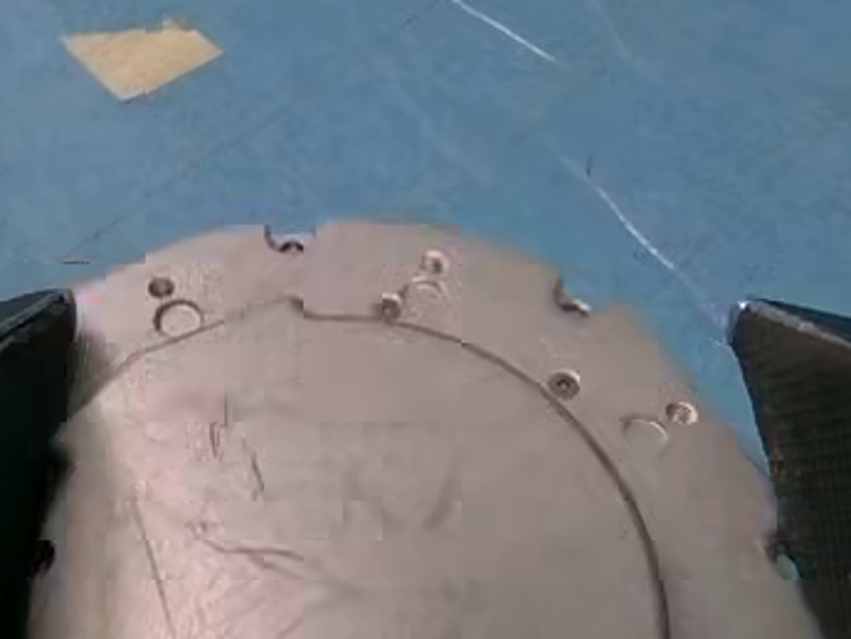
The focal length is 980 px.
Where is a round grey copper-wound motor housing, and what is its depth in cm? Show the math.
Location: (410, 539)
Edge pixels: (48, 519), (770, 519)
Size in pixels = 770 - 48 = 722 px
Real size ≈ 6.3 cm
Depth = focal length · real size / size in pixels = 980 · 6.3 / 722 = 8.6 cm
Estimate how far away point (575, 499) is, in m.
0.082
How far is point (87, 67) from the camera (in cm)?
21.0
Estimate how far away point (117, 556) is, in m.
0.083
